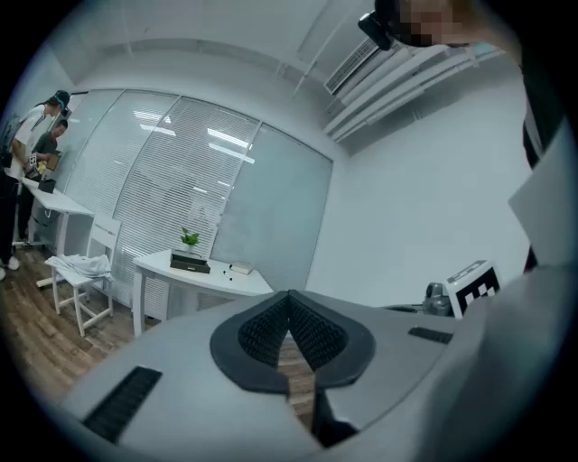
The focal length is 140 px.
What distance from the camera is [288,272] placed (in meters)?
1.448

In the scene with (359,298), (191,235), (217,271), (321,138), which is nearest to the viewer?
(217,271)

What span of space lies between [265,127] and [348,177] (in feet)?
4.259

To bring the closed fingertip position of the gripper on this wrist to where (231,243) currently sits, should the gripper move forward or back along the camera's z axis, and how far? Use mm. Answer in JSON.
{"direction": "forward", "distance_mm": 1126}

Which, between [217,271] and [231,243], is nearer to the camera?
[217,271]

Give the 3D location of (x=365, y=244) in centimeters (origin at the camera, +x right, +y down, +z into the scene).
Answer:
(78.8, 17.3, 127.3)

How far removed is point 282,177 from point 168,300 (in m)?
1.696

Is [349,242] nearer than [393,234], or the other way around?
[393,234]

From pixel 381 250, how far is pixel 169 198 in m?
2.025

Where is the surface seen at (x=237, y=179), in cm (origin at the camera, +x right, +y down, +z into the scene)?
(-49.8, -49.1, 127.7)

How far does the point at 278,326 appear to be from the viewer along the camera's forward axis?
3.56 inches

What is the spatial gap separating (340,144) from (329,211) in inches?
44.66

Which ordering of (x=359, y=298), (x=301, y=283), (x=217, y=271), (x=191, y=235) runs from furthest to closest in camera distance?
1. (x=301, y=283)
2. (x=359, y=298)
3. (x=191, y=235)
4. (x=217, y=271)

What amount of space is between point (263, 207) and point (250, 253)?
0.481 meters

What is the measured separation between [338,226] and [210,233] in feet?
4.732

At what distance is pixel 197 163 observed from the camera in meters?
1.121

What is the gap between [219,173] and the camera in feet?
3.950

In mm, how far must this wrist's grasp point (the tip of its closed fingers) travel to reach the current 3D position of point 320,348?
49

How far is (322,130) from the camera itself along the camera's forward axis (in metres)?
1.732

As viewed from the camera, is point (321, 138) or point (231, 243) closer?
point (231, 243)

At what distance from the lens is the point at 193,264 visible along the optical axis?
27.05 inches

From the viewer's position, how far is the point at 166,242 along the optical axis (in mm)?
1000

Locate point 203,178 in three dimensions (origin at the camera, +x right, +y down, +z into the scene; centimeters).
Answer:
(-80.6, -48.0, 114.6)

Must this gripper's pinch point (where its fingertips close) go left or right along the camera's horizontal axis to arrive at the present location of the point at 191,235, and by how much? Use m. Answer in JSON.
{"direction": "left", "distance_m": 0.822}

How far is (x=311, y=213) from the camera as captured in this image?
1585 millimetres

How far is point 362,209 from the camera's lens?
1.441 meters

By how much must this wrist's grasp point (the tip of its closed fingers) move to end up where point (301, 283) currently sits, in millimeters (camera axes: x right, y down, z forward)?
(147, 593, 1395)
